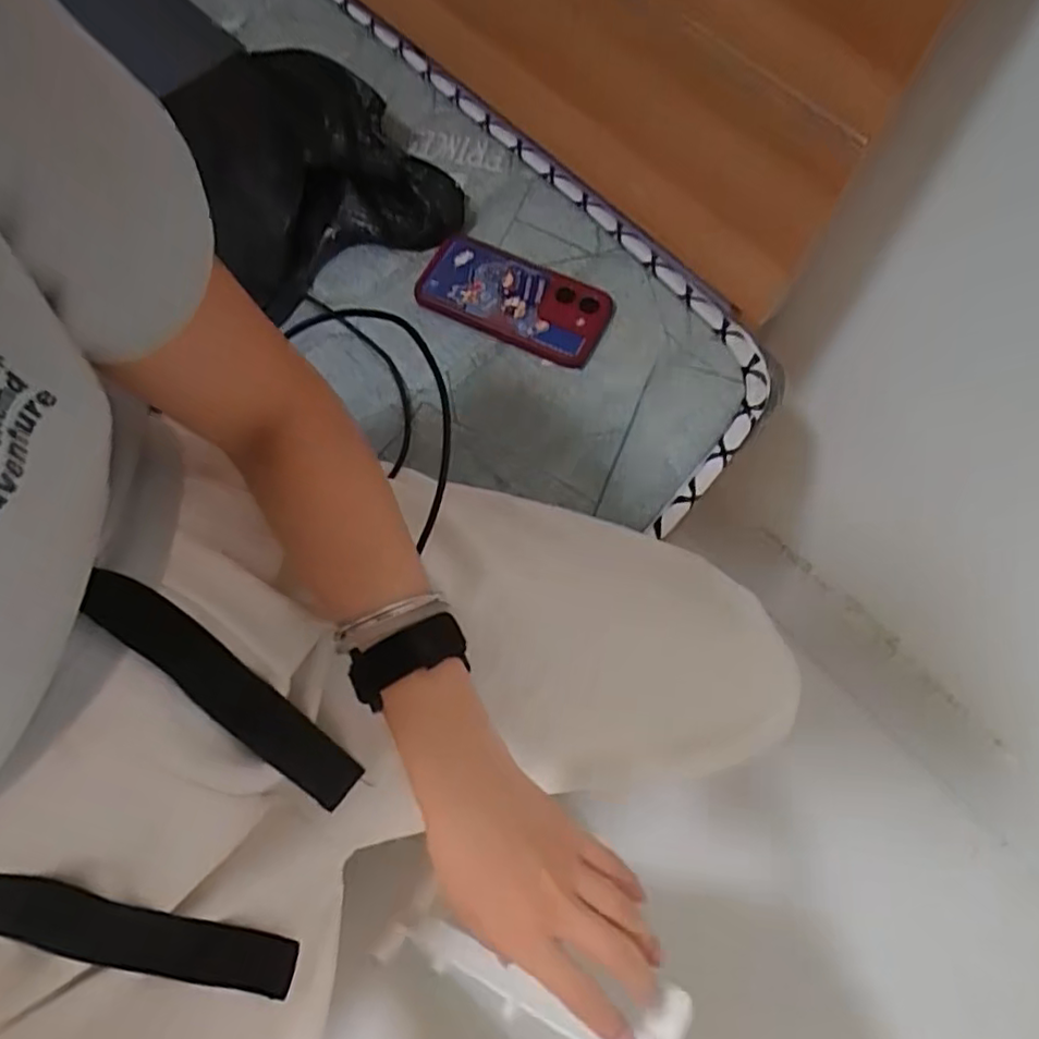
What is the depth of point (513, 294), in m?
0.60
